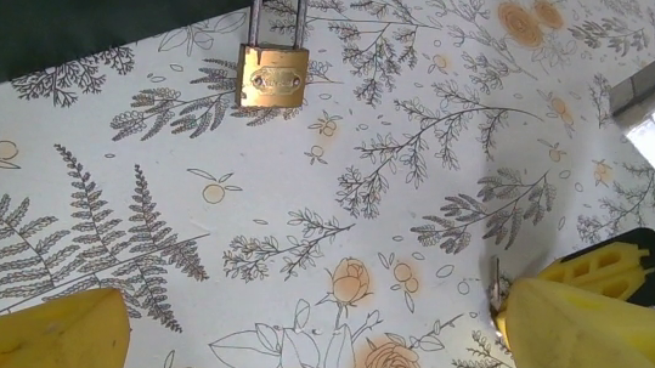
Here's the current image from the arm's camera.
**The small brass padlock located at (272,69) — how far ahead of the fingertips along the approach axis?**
About 12.0 cm.

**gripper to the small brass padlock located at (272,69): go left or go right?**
From what I can see, left.

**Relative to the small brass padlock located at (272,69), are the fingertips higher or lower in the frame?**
The fingertips are lower in the frame.

